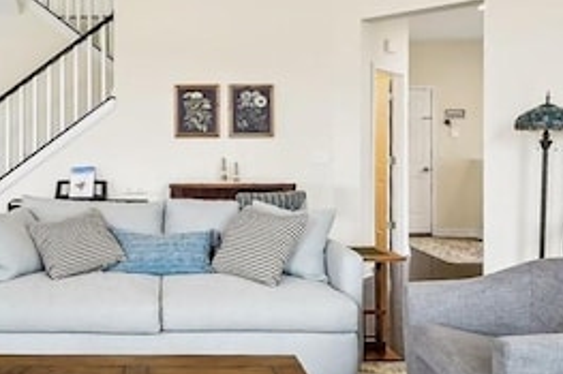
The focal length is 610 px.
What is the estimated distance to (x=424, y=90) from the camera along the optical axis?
951cm

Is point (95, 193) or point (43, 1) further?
point (43, 1)

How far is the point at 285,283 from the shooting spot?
137 inches

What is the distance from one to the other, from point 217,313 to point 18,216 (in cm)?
139

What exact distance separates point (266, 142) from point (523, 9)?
7.51 ft

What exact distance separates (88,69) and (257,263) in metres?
3.92

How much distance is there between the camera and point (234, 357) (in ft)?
7.66

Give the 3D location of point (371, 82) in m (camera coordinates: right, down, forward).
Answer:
(0.79, -1.00, 5.97)

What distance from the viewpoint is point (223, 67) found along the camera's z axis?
5.68m

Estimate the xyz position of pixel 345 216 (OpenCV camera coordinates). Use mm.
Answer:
(538, 268, 5822)

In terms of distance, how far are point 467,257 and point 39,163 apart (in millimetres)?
4974

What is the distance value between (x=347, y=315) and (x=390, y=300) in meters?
2.00

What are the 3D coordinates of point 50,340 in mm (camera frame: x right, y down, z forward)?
(-1216, 808, 3047)

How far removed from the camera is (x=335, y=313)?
327 cm

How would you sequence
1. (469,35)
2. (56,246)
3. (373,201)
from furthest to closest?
(469,35) → (373,201) → (56,246)

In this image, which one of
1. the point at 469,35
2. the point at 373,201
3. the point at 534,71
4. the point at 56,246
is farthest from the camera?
the point at 469,35

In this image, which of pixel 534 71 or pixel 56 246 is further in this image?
pixel 534 71

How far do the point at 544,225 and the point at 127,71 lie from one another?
361 centimetres

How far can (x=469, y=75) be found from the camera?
31.3 feet

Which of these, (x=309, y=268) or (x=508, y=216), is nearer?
(x=309, y=268)

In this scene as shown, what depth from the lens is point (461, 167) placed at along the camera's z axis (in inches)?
376

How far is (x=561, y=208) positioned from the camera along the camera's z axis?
4.82 meters

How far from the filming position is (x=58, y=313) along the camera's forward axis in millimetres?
3041
